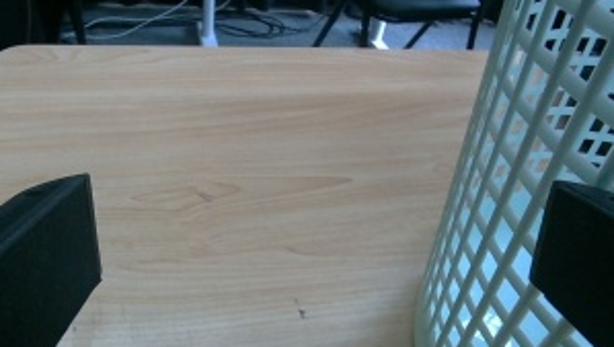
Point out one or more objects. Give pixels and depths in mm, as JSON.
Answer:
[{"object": "basket wall", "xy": [596, 85], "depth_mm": 85}]

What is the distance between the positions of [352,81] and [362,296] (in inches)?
9.08

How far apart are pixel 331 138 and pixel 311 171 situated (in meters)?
0.044

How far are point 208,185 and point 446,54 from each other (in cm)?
33.1

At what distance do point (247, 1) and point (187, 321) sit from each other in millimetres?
2068

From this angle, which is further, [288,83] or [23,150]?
[288,83]

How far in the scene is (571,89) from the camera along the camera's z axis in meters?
0.090

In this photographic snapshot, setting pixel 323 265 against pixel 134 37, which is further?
pixel 134 37

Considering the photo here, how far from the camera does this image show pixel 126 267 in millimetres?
206

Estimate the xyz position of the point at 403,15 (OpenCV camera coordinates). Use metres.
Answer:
(0.249, -0.412, 1.186)

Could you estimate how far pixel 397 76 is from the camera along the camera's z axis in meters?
0.423

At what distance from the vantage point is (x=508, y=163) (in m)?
0.115

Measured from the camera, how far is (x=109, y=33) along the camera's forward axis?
170.5 cm

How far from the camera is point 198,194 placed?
0.254 metres

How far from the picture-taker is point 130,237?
0.723 feet

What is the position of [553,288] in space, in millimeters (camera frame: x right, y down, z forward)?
(47, 22, 89)

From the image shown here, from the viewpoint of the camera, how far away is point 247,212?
249 millimetres

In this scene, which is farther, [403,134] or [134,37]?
[134,37]
